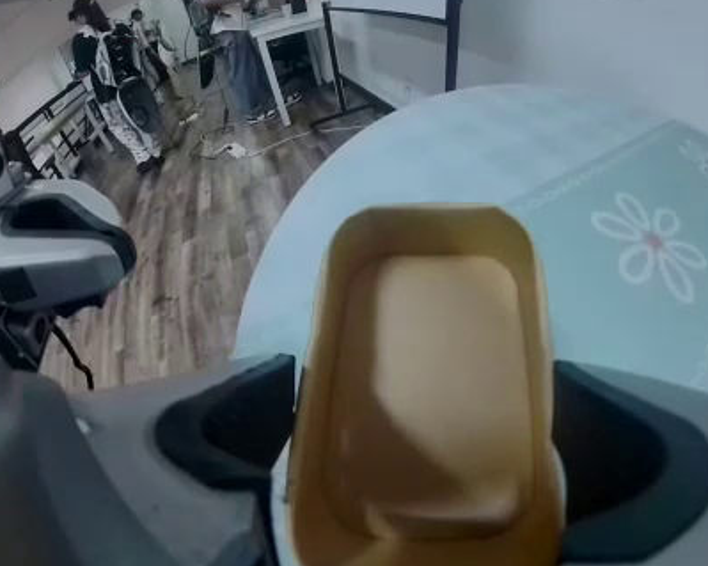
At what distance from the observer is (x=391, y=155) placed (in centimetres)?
34.8

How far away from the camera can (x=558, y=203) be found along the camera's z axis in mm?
245

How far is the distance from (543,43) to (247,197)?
5.508 ft

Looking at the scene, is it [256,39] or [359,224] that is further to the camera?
[256,39]

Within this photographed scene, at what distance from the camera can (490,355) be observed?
0.107 m

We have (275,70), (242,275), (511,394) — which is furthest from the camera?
(275,70)

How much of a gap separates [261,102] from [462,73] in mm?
1851

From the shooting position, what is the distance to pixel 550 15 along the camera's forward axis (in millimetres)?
401

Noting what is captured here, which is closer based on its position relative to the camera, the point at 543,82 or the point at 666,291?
the point at 666,291

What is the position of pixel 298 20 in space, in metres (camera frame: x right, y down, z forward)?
(-0.564, -1.960, 1.514)

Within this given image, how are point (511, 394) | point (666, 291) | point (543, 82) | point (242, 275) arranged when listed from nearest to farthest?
point (511, 394) < point (666, 291) < point (543, 82) < point (242, 275)

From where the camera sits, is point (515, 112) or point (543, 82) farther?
point (543, 82)

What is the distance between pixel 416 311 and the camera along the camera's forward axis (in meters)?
0.120

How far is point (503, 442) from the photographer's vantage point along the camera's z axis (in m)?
0.096

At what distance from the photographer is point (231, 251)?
1.394 meters

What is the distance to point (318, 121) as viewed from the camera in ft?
6.079

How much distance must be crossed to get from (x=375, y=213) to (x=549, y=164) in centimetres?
32.6

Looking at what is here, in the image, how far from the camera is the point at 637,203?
0.690ft

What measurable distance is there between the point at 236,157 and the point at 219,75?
223.4 centimetres

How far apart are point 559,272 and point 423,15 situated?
922 mm

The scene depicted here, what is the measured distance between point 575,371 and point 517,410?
0.151ft

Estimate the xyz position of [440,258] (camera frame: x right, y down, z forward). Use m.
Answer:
(0.041, -0.011, 0.122)

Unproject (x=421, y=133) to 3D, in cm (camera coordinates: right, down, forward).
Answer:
(9.7, -23.1, 36.4)
